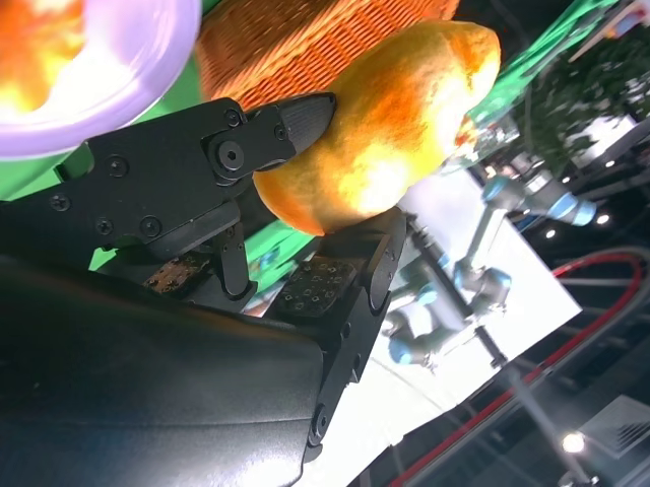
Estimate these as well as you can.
Does the camera see point (582, 102) from a shorter distance than point (370, 427)? (Y/N)
N
Distance of point (439, 397) from the lens? Round it. Spell it out.
One hundred eighty-two centimetres
Tell me the distance from the viewpoint to point (581, 129). Round it. Spell it out.
Three hundred fifty-one centimetres
